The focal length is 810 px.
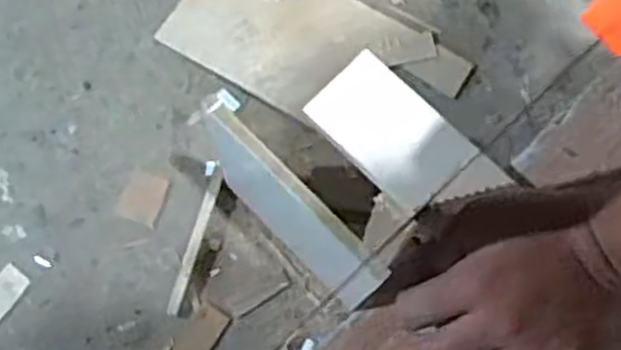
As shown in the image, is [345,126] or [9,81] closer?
[345,126]

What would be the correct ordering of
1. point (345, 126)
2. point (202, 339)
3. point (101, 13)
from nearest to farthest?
point (345, 126)
point (202, 339)
point (101, 13)

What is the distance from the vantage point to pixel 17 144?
1243mm

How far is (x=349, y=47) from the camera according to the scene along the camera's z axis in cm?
131.6

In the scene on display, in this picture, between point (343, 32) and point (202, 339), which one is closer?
point (202, 339)

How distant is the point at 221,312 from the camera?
1191mm

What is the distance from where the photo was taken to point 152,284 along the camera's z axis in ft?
3.944

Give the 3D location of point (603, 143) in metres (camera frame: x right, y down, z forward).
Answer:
(0.178, -0.019, 0.494)

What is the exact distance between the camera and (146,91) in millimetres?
1278

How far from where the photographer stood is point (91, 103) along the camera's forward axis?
126.8 cm

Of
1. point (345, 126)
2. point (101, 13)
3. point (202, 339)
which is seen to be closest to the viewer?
point (345, 126)

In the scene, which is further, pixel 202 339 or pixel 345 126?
pixel 202 339

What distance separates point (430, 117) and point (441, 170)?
0.033 m

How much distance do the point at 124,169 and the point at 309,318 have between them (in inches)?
14.42

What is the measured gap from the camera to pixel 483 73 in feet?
4.264

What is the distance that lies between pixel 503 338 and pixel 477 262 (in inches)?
1.66

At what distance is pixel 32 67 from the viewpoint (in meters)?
1.286

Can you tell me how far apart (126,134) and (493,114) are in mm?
574

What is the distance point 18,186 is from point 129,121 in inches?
7.64

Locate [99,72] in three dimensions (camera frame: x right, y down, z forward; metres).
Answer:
(-0.335, -0.164, 1.285)

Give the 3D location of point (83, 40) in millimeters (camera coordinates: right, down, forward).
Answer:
(-366, -216, 1299)

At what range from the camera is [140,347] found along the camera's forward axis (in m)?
1.178

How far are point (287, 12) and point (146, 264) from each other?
0.460 metres
